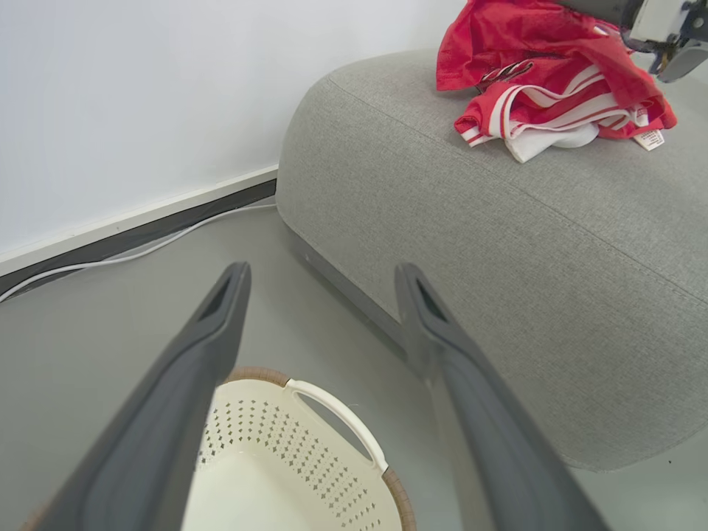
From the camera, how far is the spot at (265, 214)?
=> 65.2 centimetres
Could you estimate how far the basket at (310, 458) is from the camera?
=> 35.1 centimetres
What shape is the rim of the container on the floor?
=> Its visible rim is curved and rounded.
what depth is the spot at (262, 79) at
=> 52.9 centimetres
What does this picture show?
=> A robot's wrist or gripper camera looks down past two grey gripper fingers at a grey floor with a cream basket, beside a grey upholstered seat that has red and white fabric on it.
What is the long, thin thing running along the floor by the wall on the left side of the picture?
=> It is a white cable.
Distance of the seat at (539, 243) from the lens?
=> 32.3 centimetres
